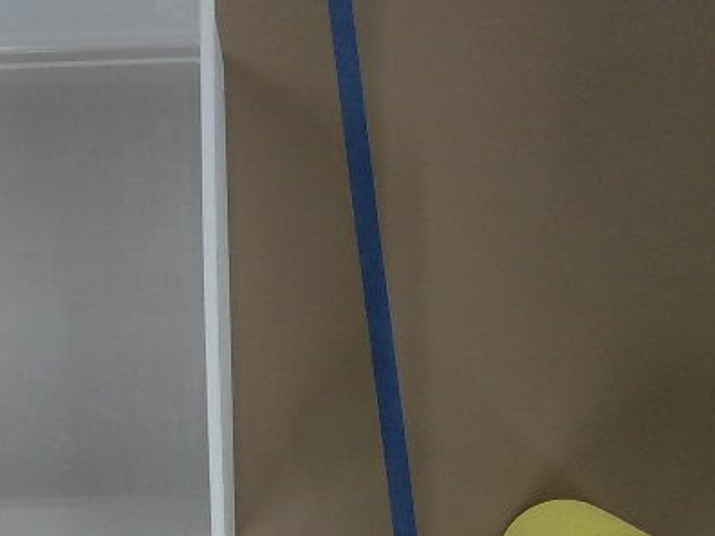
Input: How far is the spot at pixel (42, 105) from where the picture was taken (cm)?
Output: 34.6 centimeters
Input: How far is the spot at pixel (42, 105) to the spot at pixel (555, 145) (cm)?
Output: 21.5 centimeters
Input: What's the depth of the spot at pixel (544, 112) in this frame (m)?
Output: 0.356 meters
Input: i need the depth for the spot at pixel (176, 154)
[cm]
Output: 35.0 centimeters
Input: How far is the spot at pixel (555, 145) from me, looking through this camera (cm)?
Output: 35.7 centimeters
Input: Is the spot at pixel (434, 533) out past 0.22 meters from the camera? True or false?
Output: True
